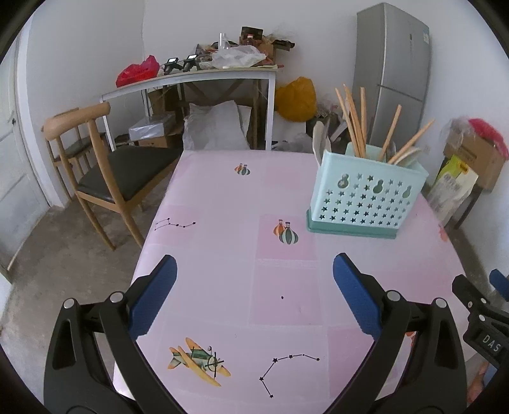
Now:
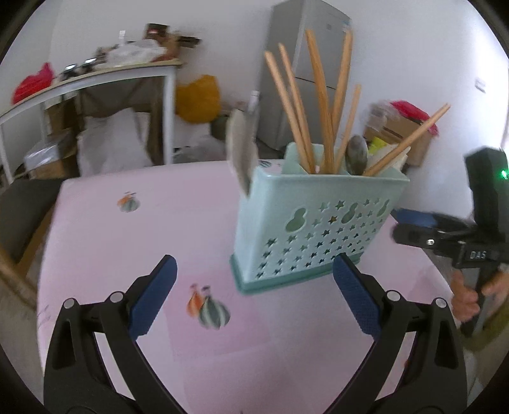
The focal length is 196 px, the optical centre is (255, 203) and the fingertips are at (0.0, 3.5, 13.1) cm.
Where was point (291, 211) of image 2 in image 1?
[340, 174]
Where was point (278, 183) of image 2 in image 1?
[333, 158]
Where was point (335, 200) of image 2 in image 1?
[367, 174]
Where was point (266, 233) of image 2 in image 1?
[326, 186]
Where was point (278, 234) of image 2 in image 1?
[333, 188]
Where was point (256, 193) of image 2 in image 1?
[323, 164]
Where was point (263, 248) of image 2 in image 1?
[324, 196]
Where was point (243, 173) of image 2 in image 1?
[320, 154]
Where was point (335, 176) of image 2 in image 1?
[369, 160]
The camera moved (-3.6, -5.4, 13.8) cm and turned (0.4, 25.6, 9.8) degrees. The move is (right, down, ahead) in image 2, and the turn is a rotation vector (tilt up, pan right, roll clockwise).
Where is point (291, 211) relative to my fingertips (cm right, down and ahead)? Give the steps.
In image 1: (340, 174)
Lens distortion: too large to triangulate
Estimated depth ≈ 14.7 cm
Right of the camera = (x - centre x) × depth / focal length = (291 - 255) × 14.7 / 196 = 2.7 cm
Down from the camera = (y - centre y) × depth / focal length = (211 - 203) × 14.7 / 196 = 0.6 cm
From the fingertips = (right, down, depth) - fingertips = (2.7, 0.6, 14.7) - (0.0, 3.5, 13.1) = (2.7, -2.9, 1.6) cm
If I closed now, would that point be between the fingertips? no
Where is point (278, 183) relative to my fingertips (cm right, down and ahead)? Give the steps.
In image 1: (333, 158)
Lens distortion: too large to triangulate
Estimated depth ≈ 12.7 cm
Right of the camera = (x - centre x) × depth / focal length = (278 - 255) × 12.7 / 196 = 1.5 cm
Down from the camera = (y - centre y) × depth / focal length = (183 - 203) × 12.7 / 196 = -1.3 cm
From the fingertips = (right, down, depth) - fingertips = (1.5, -1.3, 12.7) - (0.0, 3.5, 13.1) = (1.5, -4.8, -0.4) cm
If I closed now, would that point be between the fingertips? no
